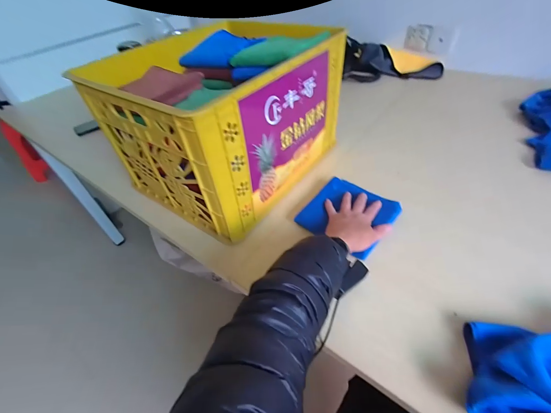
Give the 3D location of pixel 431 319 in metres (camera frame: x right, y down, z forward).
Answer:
(0.230, 0.167, 0.399)

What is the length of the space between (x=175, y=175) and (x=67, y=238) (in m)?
0.246

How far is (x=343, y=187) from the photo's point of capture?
0.618m

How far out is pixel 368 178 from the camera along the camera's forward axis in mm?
721

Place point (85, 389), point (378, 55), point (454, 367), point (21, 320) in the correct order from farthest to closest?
point (378, 55)
point (85, 389)
point (454, 367)
point (21, 320)

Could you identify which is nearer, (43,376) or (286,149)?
(43,376)

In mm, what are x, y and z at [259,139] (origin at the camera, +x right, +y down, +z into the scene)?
(-29, -120, 483)

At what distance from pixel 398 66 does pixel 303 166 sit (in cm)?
86.5

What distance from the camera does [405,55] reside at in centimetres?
122.8

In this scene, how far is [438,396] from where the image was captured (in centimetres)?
34.6

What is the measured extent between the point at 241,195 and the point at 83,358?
0.352 meters

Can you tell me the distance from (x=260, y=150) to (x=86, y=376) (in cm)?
45.3

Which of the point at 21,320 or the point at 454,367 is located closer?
the point at 21,320

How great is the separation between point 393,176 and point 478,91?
585 millimetres

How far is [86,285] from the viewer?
407mm

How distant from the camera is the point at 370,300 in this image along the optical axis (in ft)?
1.362

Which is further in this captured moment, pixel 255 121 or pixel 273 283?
pixel 255 121

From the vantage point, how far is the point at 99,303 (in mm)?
431

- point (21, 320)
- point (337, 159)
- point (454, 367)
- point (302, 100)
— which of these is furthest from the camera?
point (337, 159)

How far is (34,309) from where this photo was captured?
1.036 ft

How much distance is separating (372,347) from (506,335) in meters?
0.179

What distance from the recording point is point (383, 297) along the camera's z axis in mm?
412

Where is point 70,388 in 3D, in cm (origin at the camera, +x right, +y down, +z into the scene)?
(-29.4, 26.1, 38.7)
